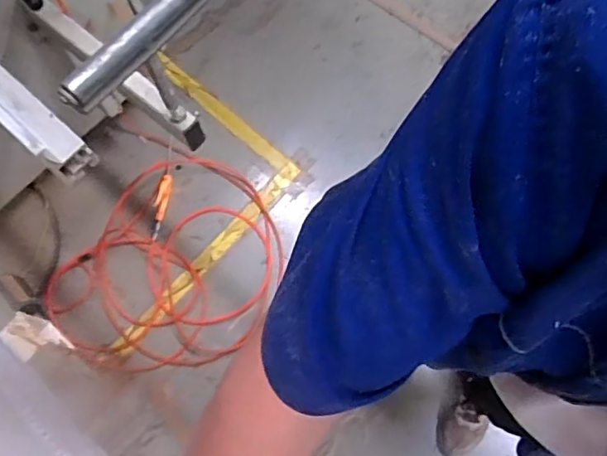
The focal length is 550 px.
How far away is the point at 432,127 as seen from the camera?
0.732ft

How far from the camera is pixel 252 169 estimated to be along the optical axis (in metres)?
1.67

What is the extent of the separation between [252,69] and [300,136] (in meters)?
0.29

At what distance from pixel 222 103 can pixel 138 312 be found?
0.71 m

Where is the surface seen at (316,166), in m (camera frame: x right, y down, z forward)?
(0.040, -0.186, 1.667)

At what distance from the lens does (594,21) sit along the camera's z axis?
6.74 inches

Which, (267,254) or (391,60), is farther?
(391,60)

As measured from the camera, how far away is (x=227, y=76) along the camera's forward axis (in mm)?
1792

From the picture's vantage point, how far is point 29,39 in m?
1.26

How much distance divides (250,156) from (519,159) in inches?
59.89

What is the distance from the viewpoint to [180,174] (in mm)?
1638

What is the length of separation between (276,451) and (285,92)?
1.59 m

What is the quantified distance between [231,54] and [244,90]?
0.430 feet

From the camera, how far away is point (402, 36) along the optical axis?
6.005 ft

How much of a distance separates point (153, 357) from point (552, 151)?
143.1 centimetres

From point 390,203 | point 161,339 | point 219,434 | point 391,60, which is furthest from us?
point 391,60

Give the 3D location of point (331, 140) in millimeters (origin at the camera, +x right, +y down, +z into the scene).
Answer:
(86, -267, 1688)

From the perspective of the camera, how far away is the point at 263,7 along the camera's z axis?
1.82 metres

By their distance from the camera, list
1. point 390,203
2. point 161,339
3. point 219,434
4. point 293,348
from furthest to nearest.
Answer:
1. point 161,339
2. point 219,434
3. point 293,348
4. point 390,203

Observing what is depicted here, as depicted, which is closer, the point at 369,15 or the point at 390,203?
the point at 390,203

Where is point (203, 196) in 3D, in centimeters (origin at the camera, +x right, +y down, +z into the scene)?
(-29.6, -9.2, 163.2)

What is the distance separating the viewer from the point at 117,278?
1.56m

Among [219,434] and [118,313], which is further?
[118,313]
